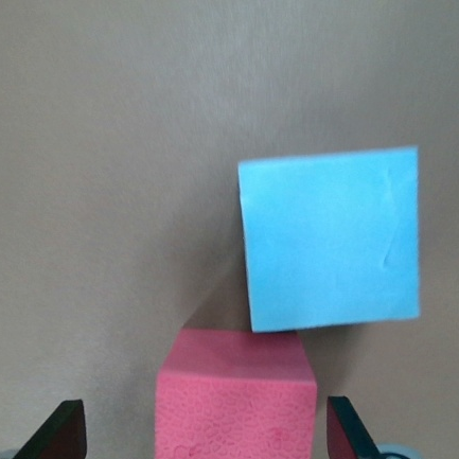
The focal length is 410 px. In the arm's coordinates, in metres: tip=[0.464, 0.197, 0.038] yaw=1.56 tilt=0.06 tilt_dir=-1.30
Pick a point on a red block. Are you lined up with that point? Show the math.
Red block: pixel (233, 425)
Where the gripper would land: (206, 405)
Gap right in the picture ≈ 0.011 m
Gap up in the picture ≈ -0.003 m
Picture right, in the arm's axes = (cos(yaw), sin(yaw)) = (cos(1.56), sin(1.56)) = (0.011, 1.000)
Picture up, in the arm's axes = (-sin(yaw), cos(yaw)) = (-1.000, 0.011)
Move = gap right × picture right + gap up × picture up = 0.011 × (0.011, 1.000) + (-0.003) × (-1.000, 0.011) = (0.003, 0.011) m
New position = tip + move = (0.464, 0.197) + (0.003, 0.011) = (0.467, 0.208) m
Length of the move = √(0.003² + 0.011²) = 0.011 m
Lined up (within 0.02 m)? 0.011 < 0.02, so yes
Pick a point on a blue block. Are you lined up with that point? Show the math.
Blue block: pixel (329, 239)
Where the gripper would land: (206, 405)
Gap right in the picture ≈ 0.045 m
Gap up in the picture ≈ 0.067 m
Picture right, in the arm's axes = (cos(yaw), sin(yaw)) = (cos(1.56), sin(1.56)) = (0.011, 1.000)
Picture up, in the arm's axes = (-sin(yaw), cos(yaw)) = (-1.000, 0.011)
Move = gap right × picture right + gap up × picture up = 0.045 × (0.011, 1.000) + 0.067 × (-1.000, 0.011) = (-0.067, 0.046) m
New position = tip + move = (0.464, 0.197) + (-0.067, 0.046) = (0.397, 0.243) m
Length of the move = √((-0.067)² + 0.046²) = 0.081 m
Lined up (within 0.02 m)? 0.081 ≥ 0.02, so no
